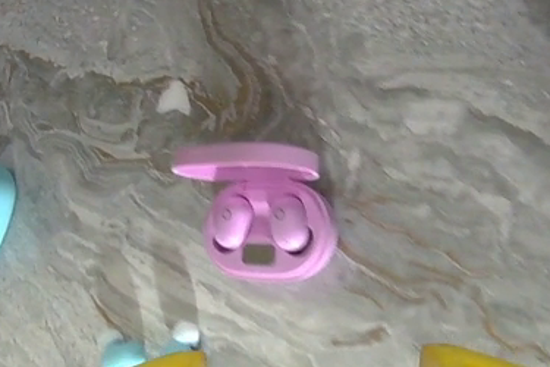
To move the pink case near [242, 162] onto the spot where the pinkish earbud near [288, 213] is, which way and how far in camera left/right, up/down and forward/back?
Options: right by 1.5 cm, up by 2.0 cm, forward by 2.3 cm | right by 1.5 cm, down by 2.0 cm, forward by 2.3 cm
right by 1.5 cm, down by 2.0 cm, forward by 2.3 cm
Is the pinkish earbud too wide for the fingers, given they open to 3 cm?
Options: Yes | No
No
